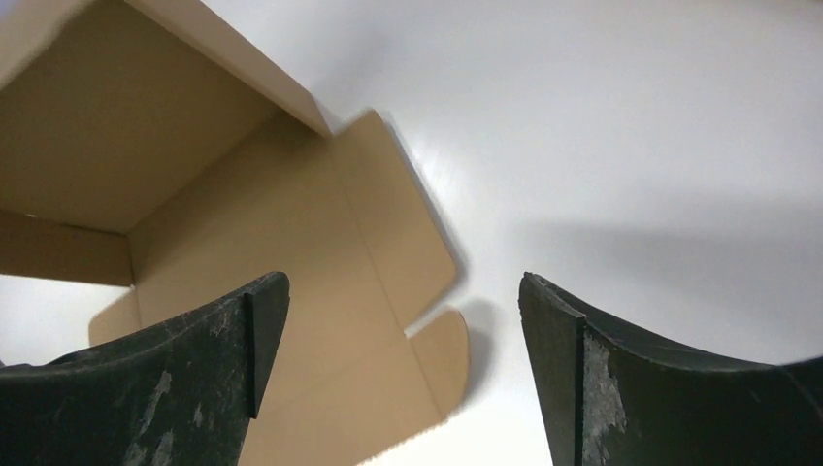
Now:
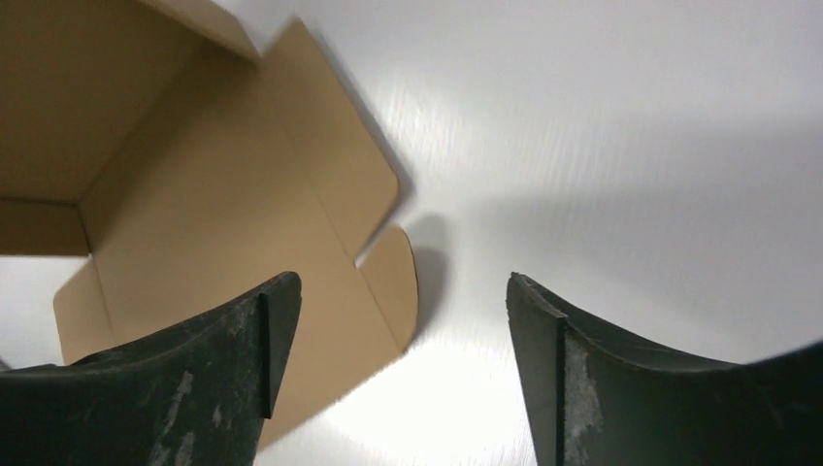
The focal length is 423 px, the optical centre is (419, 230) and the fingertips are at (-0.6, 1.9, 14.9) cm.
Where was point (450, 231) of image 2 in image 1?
[498, 316]
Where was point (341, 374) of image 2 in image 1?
[380, 433]
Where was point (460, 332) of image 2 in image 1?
[499, 405]
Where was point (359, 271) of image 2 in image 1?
[408, 341]
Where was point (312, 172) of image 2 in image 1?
[372, 244]
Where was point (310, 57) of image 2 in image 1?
[379, 142]
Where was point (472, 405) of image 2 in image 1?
out of view
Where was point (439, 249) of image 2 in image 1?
[487, 332]
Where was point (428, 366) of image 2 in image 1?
[466, 434]
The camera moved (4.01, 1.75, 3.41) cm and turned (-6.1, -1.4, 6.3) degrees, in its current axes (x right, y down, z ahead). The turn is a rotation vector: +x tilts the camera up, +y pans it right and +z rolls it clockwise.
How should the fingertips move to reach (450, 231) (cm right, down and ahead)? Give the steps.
In image 1: (498, 316)
Lens distortion: small
Without the rotation = (498, 316) rotated by (6.1, 1.4, -6.3) degrees = (514, 261)
Disparity in x = 514 - 450 = 64 px
Pixels from centre = 514 - 419 = 95 px
Depth = (focal length · move right - pixels from centre · move ahead) / disparity = (423 · 4.01 - 95 · 3.41) / 64 = (1696.23 - 323.95) / 64 = 1372.28 / 64 = 21.4 cm
Right of the camera = (x - centre x) · depth / focal length = (450 - 419) · 21.4 / 423 = 1.6 cm
Down from the camera = (y - centre y) · depth / focal length = (231 - 230) · 21.4 / 423 = 0.1 cm
From the fingertips = (right, down, depth) - fingertips = (1.6, 0.1, 21.4) - (-0.6, 1.9, 14.9) = (2.2, -1.8, 6.5) cm
Is that point where the fingertips would close? no
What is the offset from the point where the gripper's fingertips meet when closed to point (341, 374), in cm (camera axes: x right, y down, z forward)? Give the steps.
In image 1: (380, 433)
Lens distortion: small
Without the rotation = (380, 433) rotated by (6.1, 1.4, -6.3) degrees = (411, 382)
Disparity in x = 411 - 341 = 70 px
Pixels from centre = 411 - 419 = -8 px
Depth = (focal length · move right - pixels from centre · move ahead) / disparity = (423 · 4.01 - (-8) · 3.41) / 70 = (1696.23 - (-27.28)) / 70 = 1723.51 / 70 = 24.6 cm
Right of the camera = (x - centre x) · depth / focal length = (341 - 419) · 24.6 / 423 = -4.5 cm
Down from the camera = (y - centre y) · depth / focal length = (374 - 230) · 24.6 / 423 = 8.4 cm
From the fingertips = (right, down, depth) - fingertips = (-4.5, 8.4, 24.6) - (-0.6, 1.9, 14.9) = (-3.9, 6.5, 9.7) cm
Is that point where the fingertips would close? no
